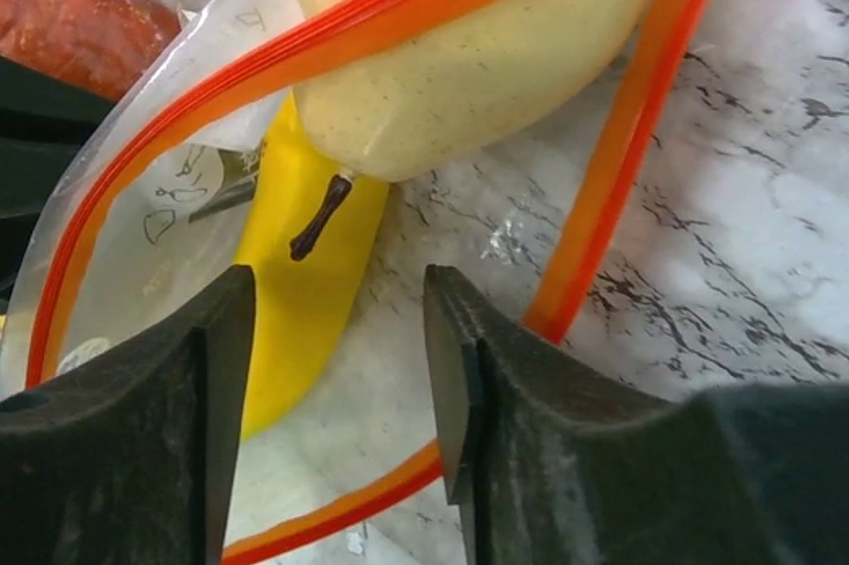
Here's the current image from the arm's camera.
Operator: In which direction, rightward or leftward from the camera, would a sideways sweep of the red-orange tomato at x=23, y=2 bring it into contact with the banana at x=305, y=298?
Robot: rightward
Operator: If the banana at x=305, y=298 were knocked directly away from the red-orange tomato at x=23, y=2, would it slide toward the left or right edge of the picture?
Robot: right
